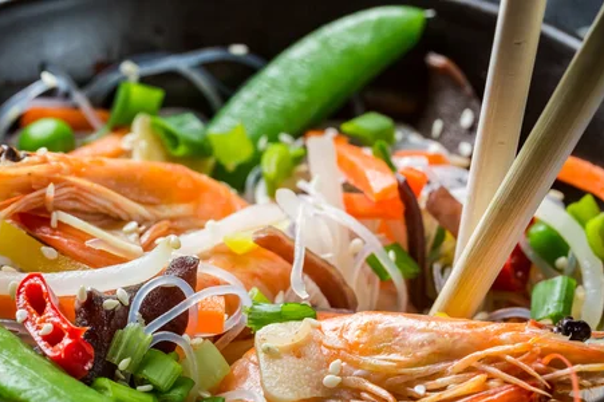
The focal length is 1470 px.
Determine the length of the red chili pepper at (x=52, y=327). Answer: 24mm
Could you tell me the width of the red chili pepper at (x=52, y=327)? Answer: 8mm
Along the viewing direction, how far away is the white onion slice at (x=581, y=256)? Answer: 375mm
